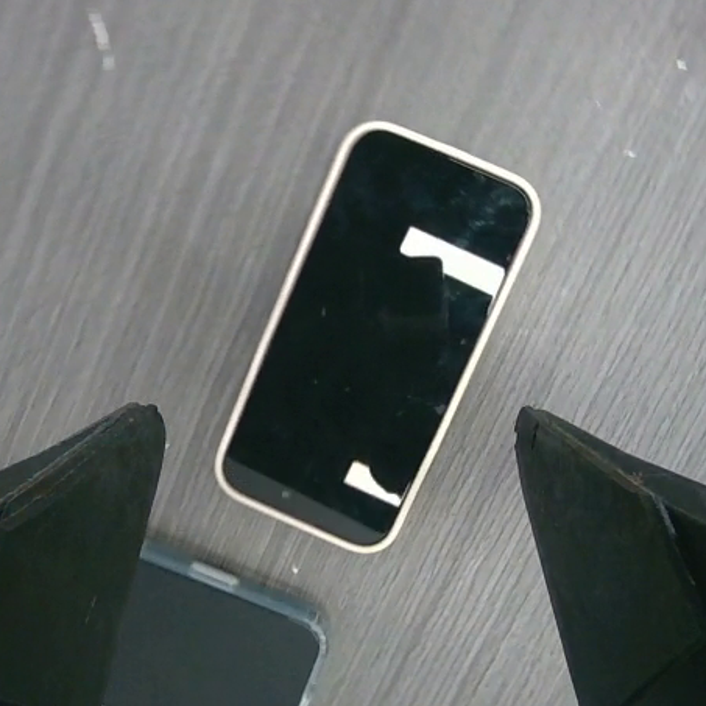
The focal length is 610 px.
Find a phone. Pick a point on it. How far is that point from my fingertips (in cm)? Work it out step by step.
Where the fingertips would meet: at (338, 422), depth ≈ 14.9 cm
Phone: at (421, 228), depth ≈ 21.9 cm
Forward = object depth - fingertip depth = 21.9 - 14.9 = 7.0 cm
Right of the fingertips ≈ 2.8 cm
Down from the fingertips ≈ -6.1 cm
Total distance = √(forward² + right² + down²) = √(7.0² + 2.8² + (-6.1)²) = 9.7 cm
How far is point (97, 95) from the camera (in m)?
0.23
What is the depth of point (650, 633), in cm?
8.7
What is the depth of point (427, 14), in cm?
22.1
